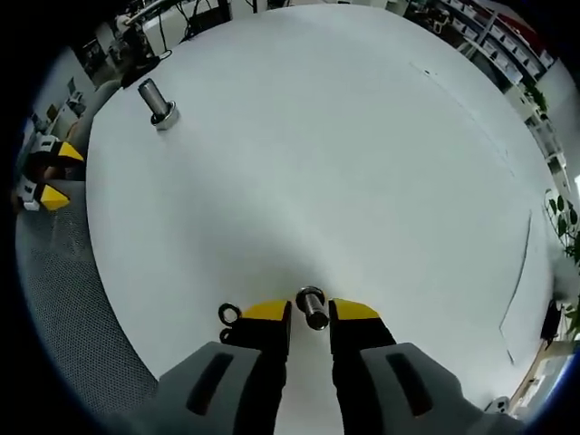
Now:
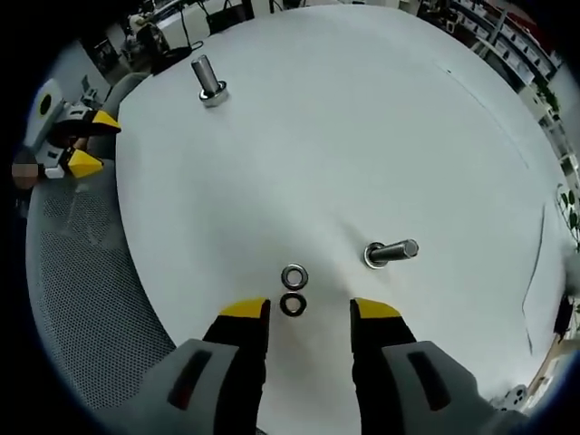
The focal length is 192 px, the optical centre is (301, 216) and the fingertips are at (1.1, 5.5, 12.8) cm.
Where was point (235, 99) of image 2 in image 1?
[187, 119]
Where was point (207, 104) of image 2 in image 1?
[159, 128]
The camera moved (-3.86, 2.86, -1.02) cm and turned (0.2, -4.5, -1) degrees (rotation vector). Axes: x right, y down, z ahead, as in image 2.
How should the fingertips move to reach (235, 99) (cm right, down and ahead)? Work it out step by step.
Same point in image 1: (187, 119)
Lens distortion: too large to triangulate
Estimated depth: about 19.0 cm
Right of the camera: about -8.0 cm
Down from the camera: about -14.3 cm
From the fingertips = (right, down, depth) - fingertips = (-8.0, -14.3, 19.0) - (1.1, 5.5, 12.8) = (-9.1, -19.8, 6.2) cm
Would the fingertips close on that exact spot? no
